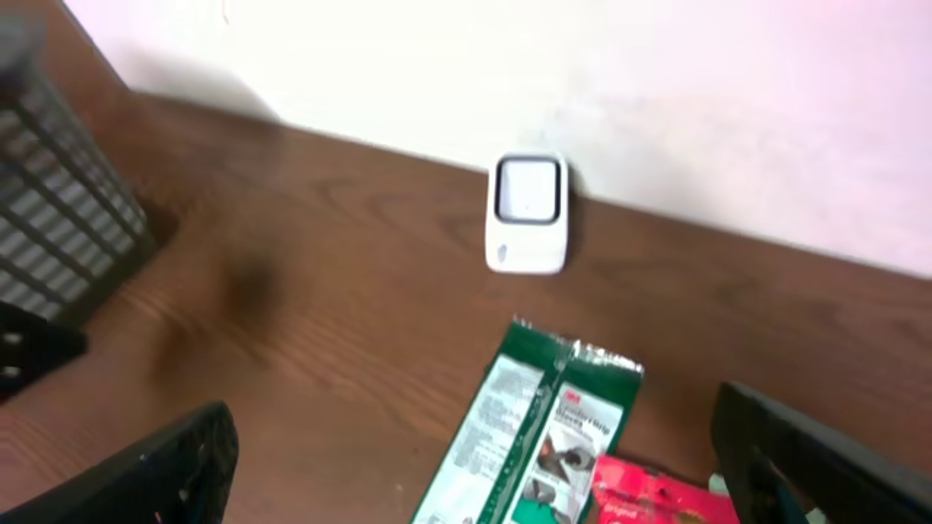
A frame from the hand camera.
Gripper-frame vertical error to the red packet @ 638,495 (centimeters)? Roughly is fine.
down 27
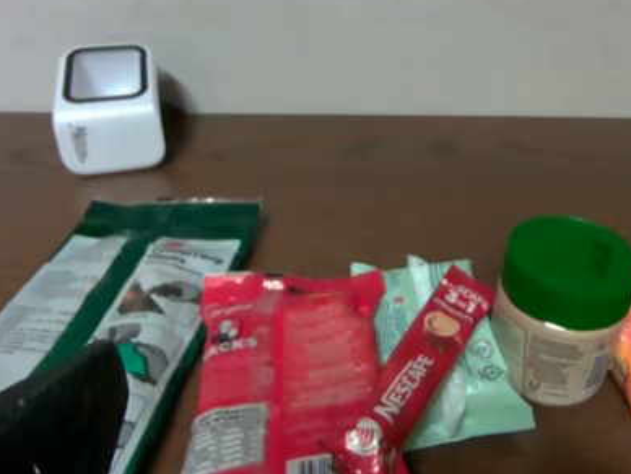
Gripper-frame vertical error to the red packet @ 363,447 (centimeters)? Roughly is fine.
down 12
